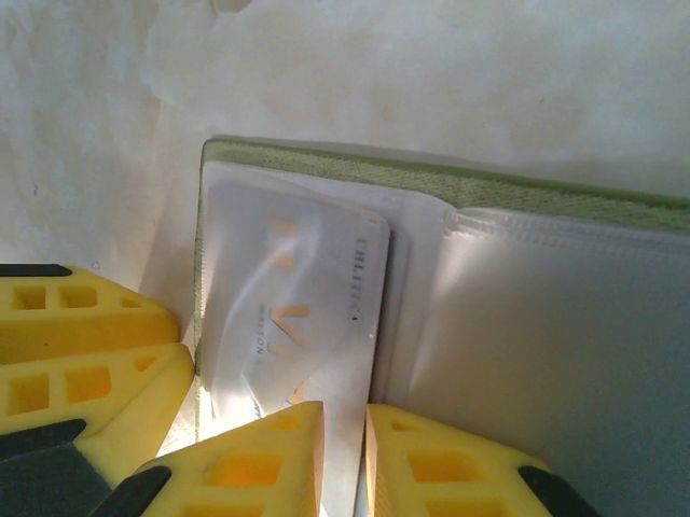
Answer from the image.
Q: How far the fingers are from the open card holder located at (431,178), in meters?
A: 0.055 meters
